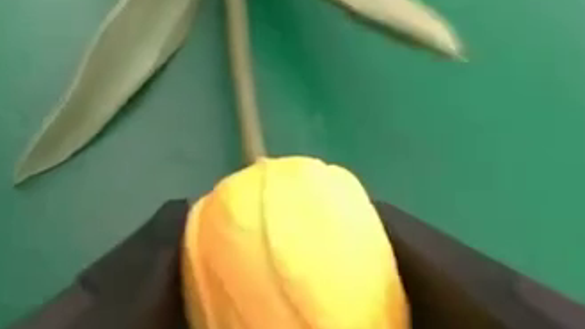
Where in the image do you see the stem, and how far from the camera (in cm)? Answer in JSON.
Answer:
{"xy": [235, 54], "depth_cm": 12.9}

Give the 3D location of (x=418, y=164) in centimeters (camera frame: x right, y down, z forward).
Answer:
(2.7, 0.0, 13.1)

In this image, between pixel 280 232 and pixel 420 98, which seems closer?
pixel 280 232

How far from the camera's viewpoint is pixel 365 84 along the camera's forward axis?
0.137m

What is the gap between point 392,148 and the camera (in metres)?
0.131

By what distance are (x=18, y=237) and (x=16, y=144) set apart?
2.0 cm

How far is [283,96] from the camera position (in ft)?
0.431

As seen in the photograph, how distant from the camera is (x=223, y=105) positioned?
128 mm

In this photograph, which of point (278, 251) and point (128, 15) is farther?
point (128, 15)

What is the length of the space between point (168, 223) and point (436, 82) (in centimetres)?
7.6

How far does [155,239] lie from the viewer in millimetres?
88

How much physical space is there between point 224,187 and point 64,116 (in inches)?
1.83

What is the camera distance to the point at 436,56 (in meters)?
0.143

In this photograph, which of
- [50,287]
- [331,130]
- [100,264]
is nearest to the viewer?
[100,264]

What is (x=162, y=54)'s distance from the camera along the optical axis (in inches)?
5.02

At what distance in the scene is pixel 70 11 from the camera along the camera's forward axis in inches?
5.11

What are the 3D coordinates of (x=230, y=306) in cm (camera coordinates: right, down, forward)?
(-0.9, 2.0, 8.3)

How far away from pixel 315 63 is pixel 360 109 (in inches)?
0.59
